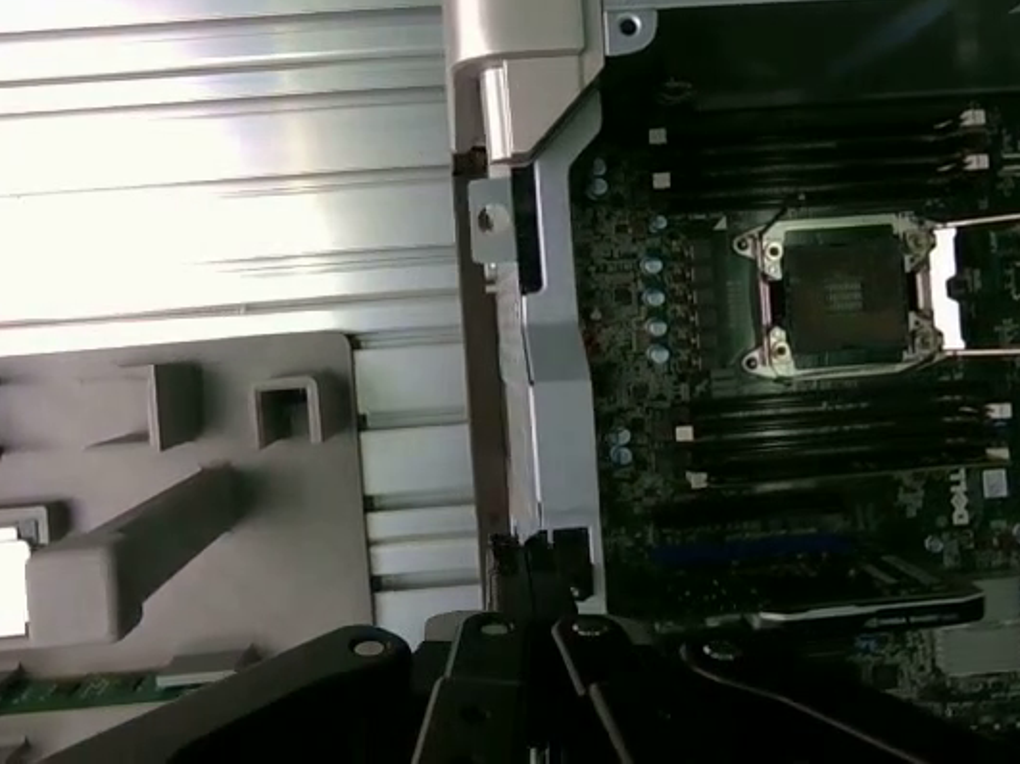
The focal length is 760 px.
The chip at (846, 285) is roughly 5.9 cm across.
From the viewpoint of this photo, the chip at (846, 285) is 35.7 cm away.
